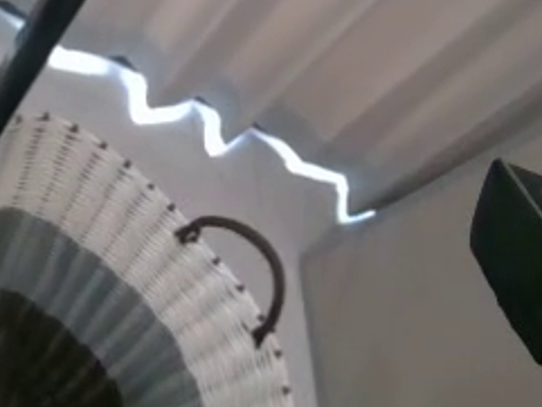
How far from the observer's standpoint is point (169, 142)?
1524mm

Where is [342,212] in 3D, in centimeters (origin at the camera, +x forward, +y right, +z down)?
(179.7, 16.3, 2.0)

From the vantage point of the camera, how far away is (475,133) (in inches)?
63.97

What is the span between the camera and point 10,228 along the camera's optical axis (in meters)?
0.843

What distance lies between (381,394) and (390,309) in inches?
6.26

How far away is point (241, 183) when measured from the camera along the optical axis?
160.8 cm

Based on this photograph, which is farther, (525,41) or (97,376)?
(525,41)

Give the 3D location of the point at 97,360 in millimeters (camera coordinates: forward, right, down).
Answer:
(936, -230, 207)

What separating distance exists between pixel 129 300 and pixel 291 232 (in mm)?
806

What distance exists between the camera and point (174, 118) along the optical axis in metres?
1.568

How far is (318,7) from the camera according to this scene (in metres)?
1.375

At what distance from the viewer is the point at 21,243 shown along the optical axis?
86.4 cm

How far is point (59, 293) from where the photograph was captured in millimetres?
907

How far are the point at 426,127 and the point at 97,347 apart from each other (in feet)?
3.207

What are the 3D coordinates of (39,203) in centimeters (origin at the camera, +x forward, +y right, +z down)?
(82.8, -27.4, -0.1)

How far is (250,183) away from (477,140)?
1.595 ft

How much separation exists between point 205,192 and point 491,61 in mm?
617

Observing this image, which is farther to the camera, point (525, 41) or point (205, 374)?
point (525, 41)

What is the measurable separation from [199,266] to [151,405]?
226 millimetres

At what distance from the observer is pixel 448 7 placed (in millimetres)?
1386
